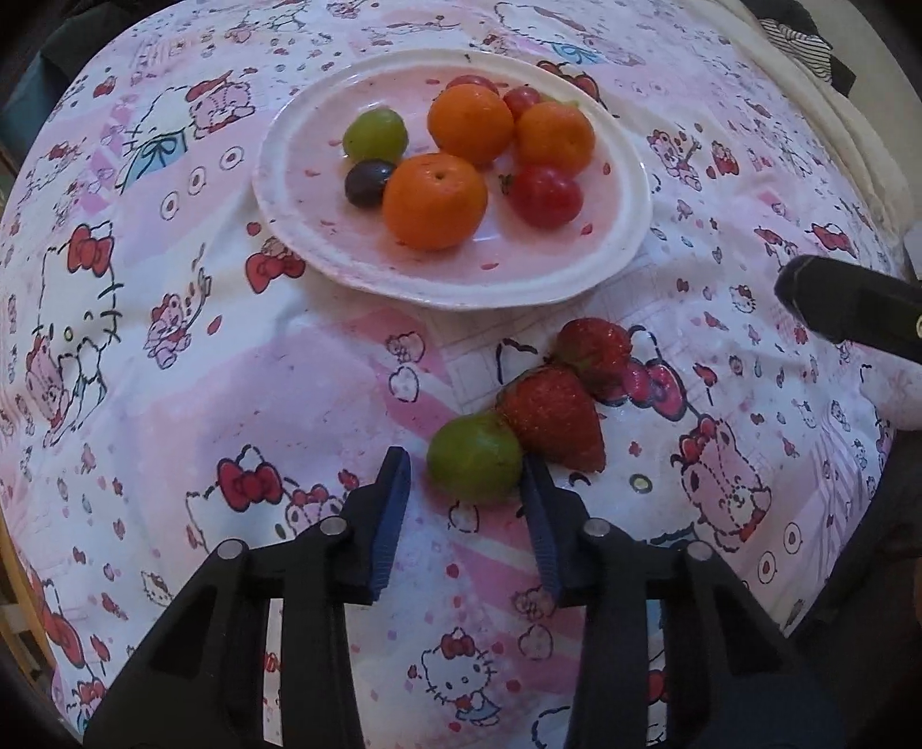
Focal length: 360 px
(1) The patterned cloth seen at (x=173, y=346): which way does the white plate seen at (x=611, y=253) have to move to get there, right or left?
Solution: Left
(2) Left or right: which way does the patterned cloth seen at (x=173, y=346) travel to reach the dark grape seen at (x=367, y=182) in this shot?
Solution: Right
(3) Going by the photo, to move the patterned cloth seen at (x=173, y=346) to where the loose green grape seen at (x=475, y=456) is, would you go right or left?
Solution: Right
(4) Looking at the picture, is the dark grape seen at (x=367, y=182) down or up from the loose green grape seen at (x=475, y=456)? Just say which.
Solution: Up
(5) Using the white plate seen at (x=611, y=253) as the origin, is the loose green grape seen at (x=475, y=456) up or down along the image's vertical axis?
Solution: Down
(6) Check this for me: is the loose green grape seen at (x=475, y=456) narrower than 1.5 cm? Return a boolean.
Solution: False
